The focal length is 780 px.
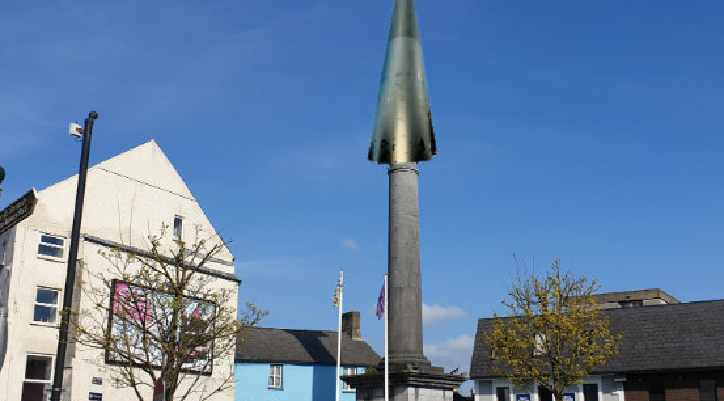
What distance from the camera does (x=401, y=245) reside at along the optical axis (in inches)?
1134

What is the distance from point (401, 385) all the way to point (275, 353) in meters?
22.9

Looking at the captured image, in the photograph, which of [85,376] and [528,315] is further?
[528,315]

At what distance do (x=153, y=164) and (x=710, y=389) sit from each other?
32.1m

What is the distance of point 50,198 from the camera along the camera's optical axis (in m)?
32.2

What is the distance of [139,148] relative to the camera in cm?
3661

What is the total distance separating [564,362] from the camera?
3619 cm

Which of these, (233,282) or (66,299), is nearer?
(66,299)

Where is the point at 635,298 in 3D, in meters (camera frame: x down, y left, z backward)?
(7.78, -21.81, -62.69)

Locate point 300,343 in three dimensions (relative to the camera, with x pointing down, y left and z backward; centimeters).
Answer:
(944, 406, -5124)

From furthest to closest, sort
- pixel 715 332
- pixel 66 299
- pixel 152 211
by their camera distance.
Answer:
pixel 715 332 > pixel 152 211 > pixel 66 299

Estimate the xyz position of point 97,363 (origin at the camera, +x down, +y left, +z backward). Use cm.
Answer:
(664, 1078, -3151)

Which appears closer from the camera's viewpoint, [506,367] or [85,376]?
[85,376]

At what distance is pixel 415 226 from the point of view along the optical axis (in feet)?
96.1

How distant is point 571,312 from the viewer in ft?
125

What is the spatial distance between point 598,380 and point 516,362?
10.2m

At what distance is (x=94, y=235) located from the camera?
1310 inches

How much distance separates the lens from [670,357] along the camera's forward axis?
4455cm

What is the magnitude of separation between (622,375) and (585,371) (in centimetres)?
763

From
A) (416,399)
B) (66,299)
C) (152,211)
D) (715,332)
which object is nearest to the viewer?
(66,299)

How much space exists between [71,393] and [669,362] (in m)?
32.0

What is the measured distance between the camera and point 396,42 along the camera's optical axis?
32571mm

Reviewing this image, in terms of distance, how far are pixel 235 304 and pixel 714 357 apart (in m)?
26.3
